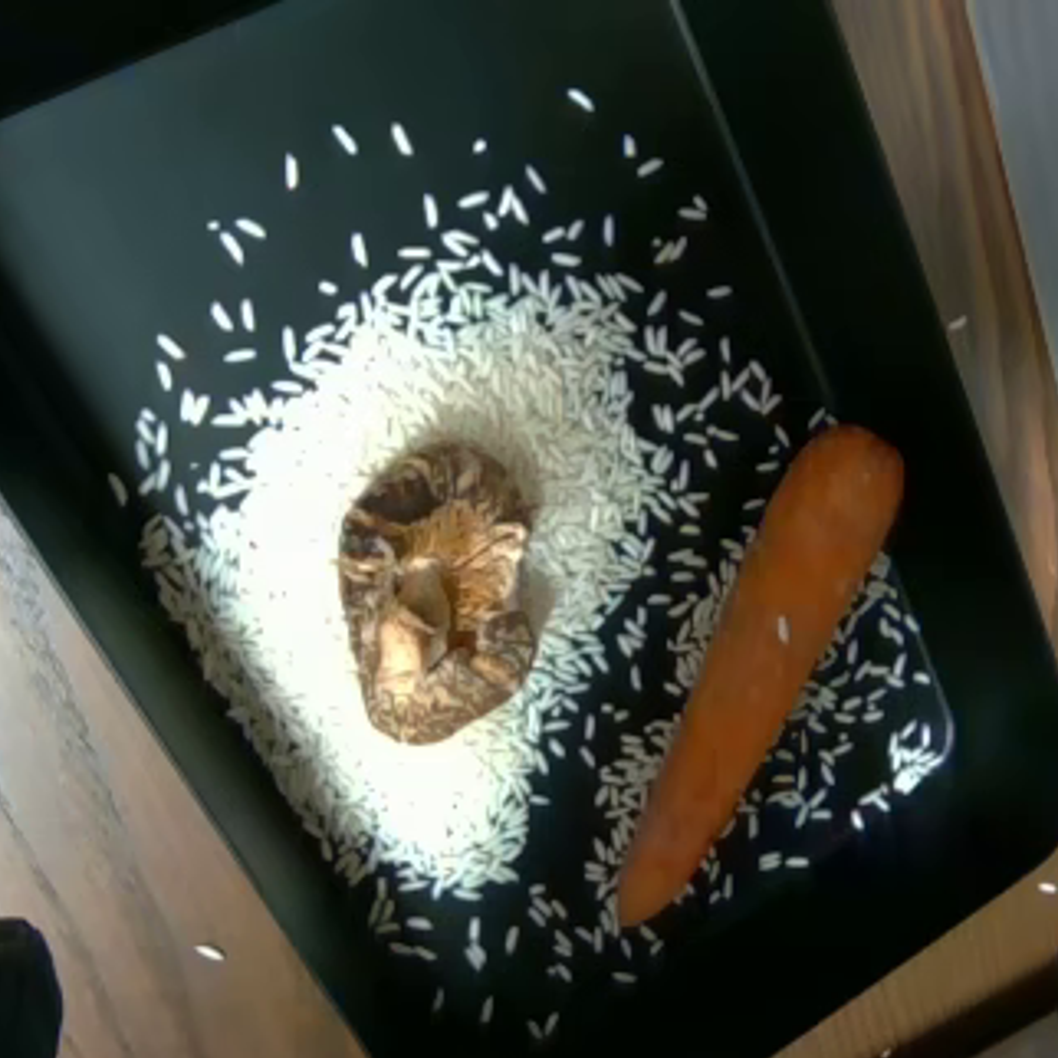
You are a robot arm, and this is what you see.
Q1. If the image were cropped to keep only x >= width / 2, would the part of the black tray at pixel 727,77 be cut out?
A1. no

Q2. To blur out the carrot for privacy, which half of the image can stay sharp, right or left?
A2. left

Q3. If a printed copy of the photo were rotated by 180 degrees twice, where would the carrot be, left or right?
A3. right

